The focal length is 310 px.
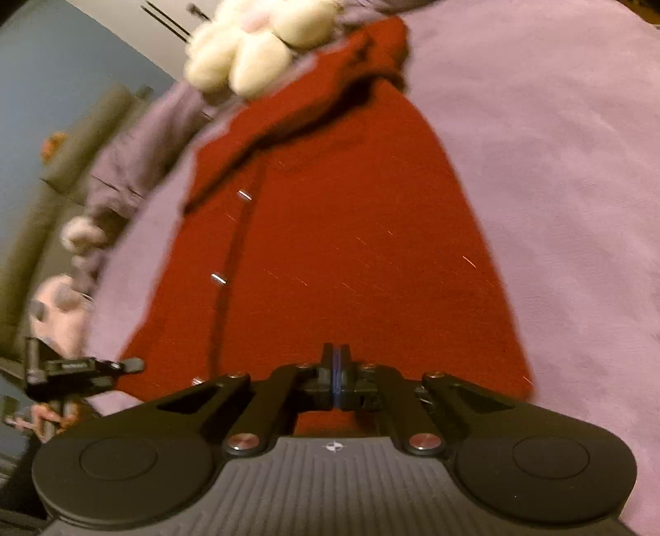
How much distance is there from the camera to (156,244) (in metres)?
0.641

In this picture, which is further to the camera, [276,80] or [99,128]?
[99,128]

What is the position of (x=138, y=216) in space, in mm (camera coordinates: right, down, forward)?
(-688, -211, 894)

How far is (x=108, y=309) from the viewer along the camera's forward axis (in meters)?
0.729

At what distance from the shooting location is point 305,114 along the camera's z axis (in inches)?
13.31

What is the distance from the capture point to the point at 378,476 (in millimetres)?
47

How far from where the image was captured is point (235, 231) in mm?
364

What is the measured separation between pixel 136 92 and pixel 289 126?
2.436 metres

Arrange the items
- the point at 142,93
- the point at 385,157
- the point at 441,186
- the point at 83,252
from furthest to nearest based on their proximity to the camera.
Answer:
the point at 142,93, the point at 83,252, the point at 385,157, the point at 441,186

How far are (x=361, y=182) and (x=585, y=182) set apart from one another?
192mm

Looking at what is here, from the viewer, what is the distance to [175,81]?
206.3cm

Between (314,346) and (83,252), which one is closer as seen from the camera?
(314,346)

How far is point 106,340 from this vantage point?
0.620 metres

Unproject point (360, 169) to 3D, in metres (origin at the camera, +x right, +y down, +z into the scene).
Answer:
(0.023, -0.101, 0.278)

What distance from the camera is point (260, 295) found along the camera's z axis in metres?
0.285

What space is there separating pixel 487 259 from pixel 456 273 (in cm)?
2.2

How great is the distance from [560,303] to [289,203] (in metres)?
0.272
